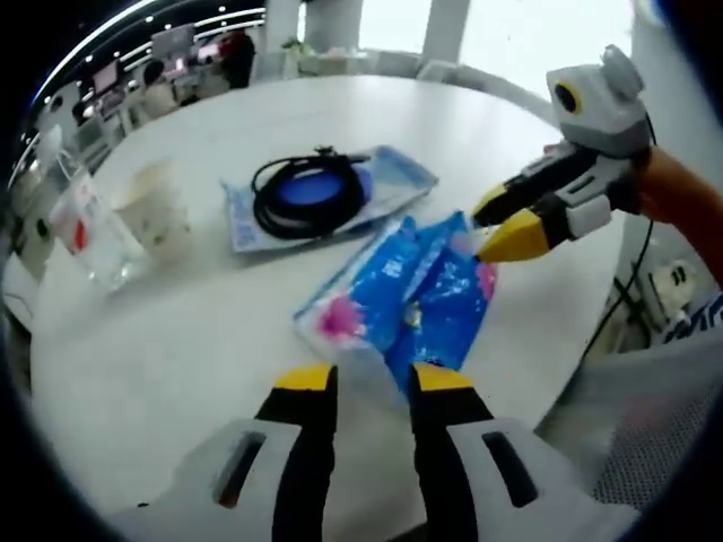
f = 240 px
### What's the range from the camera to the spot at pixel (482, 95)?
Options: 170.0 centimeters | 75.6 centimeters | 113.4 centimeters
113.4 centimeters

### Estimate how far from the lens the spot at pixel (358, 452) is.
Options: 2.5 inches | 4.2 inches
4.2 inches

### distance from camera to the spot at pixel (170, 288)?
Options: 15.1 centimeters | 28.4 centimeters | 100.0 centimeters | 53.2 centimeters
15.1 centimeters

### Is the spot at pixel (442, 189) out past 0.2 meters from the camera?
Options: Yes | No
Yes

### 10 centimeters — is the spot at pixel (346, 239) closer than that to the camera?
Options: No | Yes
No

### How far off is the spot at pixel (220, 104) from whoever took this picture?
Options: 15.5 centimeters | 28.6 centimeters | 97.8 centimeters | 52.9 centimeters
52.9 centimeters

